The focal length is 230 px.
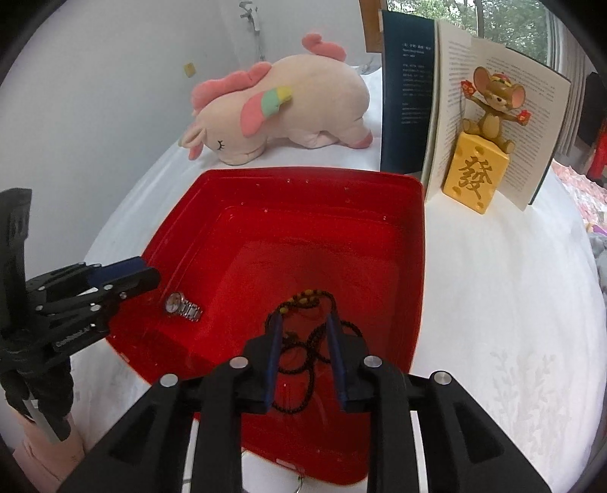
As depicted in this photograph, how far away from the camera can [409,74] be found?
0.162 m

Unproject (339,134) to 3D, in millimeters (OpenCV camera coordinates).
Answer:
(56, -187, 315)

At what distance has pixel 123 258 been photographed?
31.4 cm

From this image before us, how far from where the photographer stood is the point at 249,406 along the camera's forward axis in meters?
0.064

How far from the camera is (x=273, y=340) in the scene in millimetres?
94

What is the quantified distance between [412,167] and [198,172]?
37.1 cm

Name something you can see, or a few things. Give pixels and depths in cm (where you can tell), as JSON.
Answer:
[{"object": "red plastic tray", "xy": [303, 189], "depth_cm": 23.8}, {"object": "silver wristwatch", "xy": [182, 306], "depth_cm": 21.8}, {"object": "open book", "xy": [455, 106], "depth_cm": 16.1}, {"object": "yellow block", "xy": [482, 159], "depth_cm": 18.1}, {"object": "pink unicorn plush", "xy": [280, 110], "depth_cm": 26.8}, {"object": "dark bead necklace", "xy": [307, 341]}]

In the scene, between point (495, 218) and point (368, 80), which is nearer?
point (495, 218)

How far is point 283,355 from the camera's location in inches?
7.34

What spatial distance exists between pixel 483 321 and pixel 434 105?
20.0 cm

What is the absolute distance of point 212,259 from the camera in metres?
0.264

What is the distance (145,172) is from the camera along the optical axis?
976 mm

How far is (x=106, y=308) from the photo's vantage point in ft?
0.362

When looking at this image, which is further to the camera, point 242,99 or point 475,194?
point 242,99

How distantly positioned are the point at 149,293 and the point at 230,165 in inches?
10.32

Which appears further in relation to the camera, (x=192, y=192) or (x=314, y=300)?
(x=192, y=192)

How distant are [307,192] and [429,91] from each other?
183 millimetres

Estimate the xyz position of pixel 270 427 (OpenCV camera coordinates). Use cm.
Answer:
(-2.6, 13.8, 15.2)
